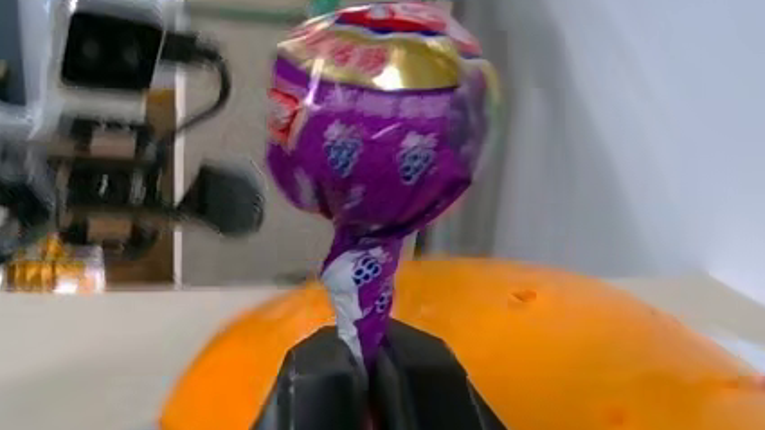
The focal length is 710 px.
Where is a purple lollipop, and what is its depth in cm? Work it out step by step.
Position in the image: (384, 90)
Opposite edges: (273, 113), (446, 209)
Size in pixels = √((446 − 273)² + (209 − 113)²) = 198 px
Real size ≈ 2.4 cm
Distance = focal length × real size ÷ size in pixels = 710 × 2.4 ÷ 198 = 8.6 cm
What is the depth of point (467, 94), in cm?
8.6
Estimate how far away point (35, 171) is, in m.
0.308
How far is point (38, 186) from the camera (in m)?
0.308
